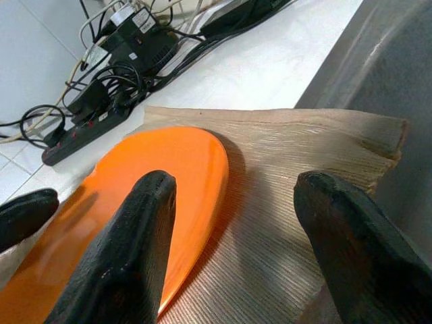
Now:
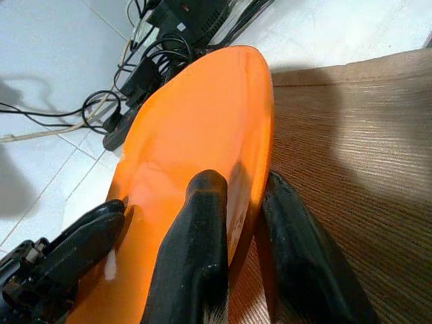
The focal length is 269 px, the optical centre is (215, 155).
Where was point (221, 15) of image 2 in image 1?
[171, 51]
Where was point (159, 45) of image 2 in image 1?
[110, 70]
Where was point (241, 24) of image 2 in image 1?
[188, 62]
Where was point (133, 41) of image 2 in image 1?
[85, 62]
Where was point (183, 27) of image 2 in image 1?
[135, 56]
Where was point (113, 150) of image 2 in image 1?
[53, 166]
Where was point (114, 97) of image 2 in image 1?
[58, 112]
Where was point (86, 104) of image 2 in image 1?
[25, 117]
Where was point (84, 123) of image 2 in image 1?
[21, 136]
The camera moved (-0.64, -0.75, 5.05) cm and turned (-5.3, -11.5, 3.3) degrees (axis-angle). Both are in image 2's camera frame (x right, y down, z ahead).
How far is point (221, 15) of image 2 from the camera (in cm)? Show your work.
Match in image 1: (171, 51)
Lens distortion: small
Without the rotation = (171, 51) rotated by (5.3, 11.5, -3.3) degrees = (218, 24)
Parallax in y = 24 − 15 = 9 px, too small to triangulate
Depth by eye ≈ 51.1 cm
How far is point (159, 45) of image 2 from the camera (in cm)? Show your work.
Match in image 1: (110, 70)
Lens distortion: small
Without the rotation = (110, 70) rotated by (5.3, 11.5, -3.3) degrees = (161, 52)
Parallax in y = 52 − 45 = 7 px, too small to triangulate
Depth by eye ≈ 49.2 cm
